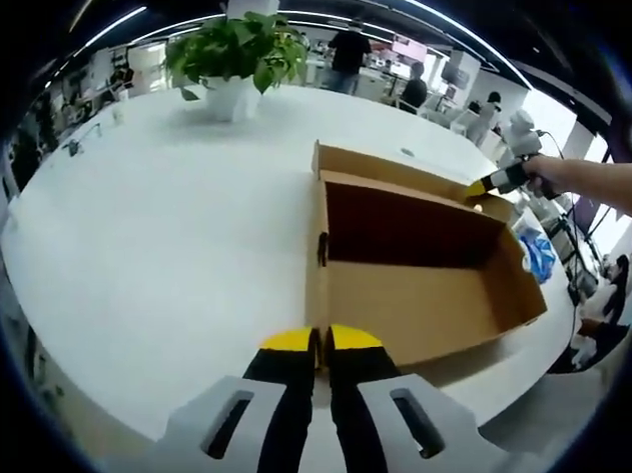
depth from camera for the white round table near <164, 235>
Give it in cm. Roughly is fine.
~22 cm
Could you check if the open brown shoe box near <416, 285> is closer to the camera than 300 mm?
Yes
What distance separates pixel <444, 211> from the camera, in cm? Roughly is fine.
~20 cm
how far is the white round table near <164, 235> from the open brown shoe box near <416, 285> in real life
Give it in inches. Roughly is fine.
~12 in
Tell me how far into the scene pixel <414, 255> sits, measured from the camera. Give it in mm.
~251 mm
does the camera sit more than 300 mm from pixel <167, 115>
Yes
